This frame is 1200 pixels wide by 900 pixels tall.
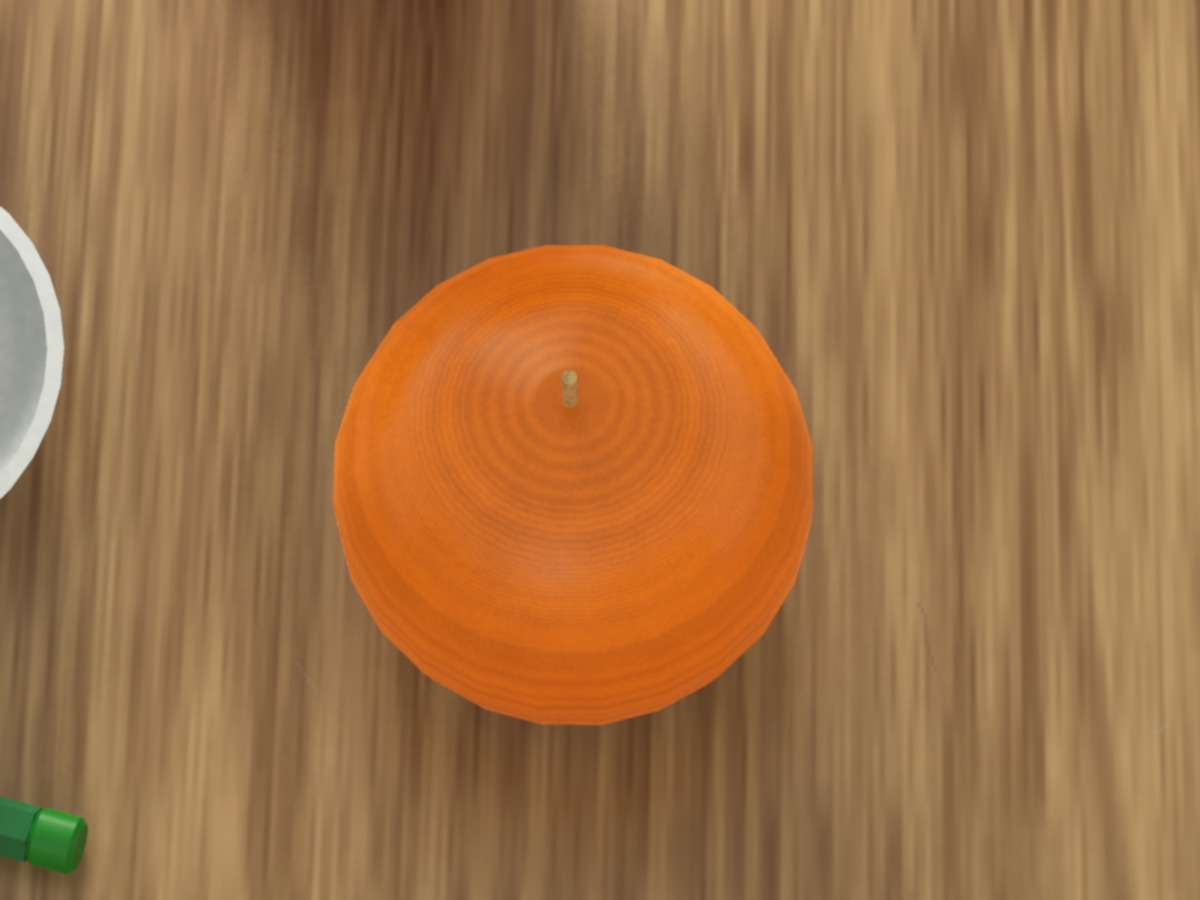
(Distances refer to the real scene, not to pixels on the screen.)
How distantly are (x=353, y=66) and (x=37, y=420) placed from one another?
0.100m

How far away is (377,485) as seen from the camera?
780mm

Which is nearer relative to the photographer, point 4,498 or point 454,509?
point 454,509

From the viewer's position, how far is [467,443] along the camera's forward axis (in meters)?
0.770

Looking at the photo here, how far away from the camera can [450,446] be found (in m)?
0.772

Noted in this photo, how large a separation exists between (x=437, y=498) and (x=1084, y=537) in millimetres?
137

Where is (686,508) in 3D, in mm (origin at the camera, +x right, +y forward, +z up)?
(14, 770, -10)

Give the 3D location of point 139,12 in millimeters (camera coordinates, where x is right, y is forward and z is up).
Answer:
(-89, 885, 84)

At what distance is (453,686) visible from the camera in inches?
31.33

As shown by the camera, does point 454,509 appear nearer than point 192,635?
Yes

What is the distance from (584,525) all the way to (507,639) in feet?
0.082

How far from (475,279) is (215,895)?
0.121 metres

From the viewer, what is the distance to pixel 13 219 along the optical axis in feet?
2.774

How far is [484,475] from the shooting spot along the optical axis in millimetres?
768

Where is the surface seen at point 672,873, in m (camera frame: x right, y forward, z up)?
(0.013, 0.820, -0.076)

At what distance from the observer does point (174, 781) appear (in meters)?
0.827

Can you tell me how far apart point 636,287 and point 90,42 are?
15.1cm

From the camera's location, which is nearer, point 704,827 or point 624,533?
point 624,533

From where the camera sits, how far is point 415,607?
781mm

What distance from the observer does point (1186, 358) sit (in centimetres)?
85.6

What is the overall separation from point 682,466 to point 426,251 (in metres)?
0.113
